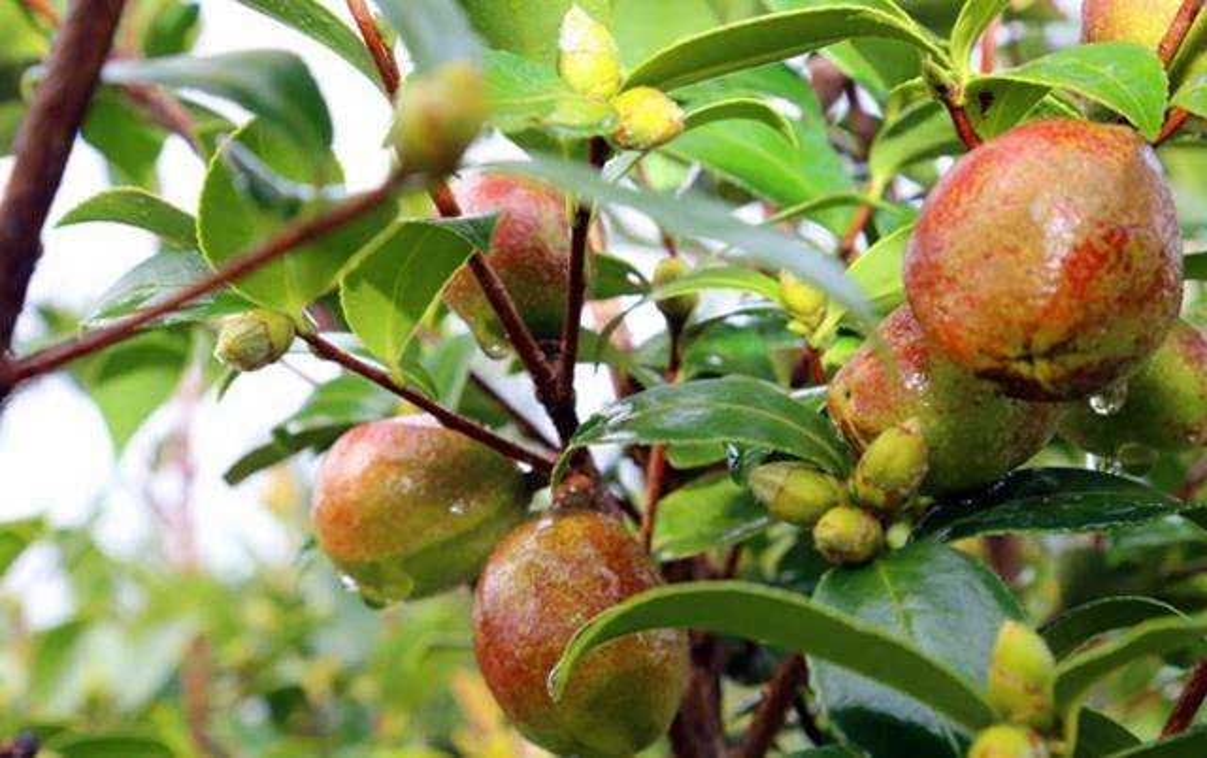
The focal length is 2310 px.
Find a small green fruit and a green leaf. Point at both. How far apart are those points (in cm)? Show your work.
Small green fruit: pixel (438, 117), depth ≈ 25.9 cm
Green leaf: pixel (785, 634), depth ≈ 31.1 cm
Offset across the image ≈ 7.7 cm
Depth offset = 31.1 − 25.9 = 5.2 cm
Straight-line distance = √(offset across the image² + depth offset²) = √(7.7² + 5.2²) = 9.3 cm
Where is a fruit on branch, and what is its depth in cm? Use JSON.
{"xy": [1049, 259], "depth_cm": 32.9}
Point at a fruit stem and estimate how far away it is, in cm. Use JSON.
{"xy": [429, 406], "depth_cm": 39.8}
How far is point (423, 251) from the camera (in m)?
0.38
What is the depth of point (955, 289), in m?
0.34
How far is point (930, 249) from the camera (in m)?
0.34
